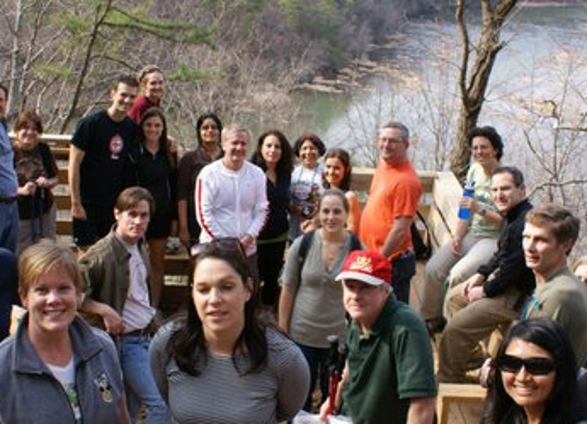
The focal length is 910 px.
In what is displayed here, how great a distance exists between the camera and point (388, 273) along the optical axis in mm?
3418

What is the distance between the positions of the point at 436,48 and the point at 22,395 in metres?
33.8

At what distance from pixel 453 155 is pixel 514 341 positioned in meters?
7.71

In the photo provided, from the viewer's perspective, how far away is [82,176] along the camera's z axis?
20.1 feet

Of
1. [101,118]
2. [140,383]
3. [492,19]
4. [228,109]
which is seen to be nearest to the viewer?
[140,383]

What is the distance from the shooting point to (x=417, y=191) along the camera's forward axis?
5730mm

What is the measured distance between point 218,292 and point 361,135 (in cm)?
2683

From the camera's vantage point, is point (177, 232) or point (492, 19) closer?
point (177, 232)

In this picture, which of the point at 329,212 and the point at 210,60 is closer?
the point at 329,212

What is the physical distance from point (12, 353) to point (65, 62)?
19423 mm

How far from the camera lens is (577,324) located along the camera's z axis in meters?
3.98

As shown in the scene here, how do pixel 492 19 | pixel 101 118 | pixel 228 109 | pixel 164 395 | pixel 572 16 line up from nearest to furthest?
pixel 164 395, pixel 101 118, pixel 492 19, pixel 228 109, pixel 572 16

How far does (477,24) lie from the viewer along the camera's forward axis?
3692 centimetres

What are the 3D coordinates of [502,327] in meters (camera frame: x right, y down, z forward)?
(1.20, 0.67, 5.25)

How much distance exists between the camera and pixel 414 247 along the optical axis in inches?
254

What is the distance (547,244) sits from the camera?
4041 millimetres

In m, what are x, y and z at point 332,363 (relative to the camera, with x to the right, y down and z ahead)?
(0.17, 0.68, 4.03)

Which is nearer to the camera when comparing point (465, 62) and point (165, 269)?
point (165, 269)

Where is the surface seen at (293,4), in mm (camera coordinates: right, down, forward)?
(-15, -7388, 32770)

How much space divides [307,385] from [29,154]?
12.2ft

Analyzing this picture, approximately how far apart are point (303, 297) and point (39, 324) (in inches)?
95.3

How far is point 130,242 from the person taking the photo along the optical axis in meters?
4.51

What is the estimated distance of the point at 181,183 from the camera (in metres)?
6.46
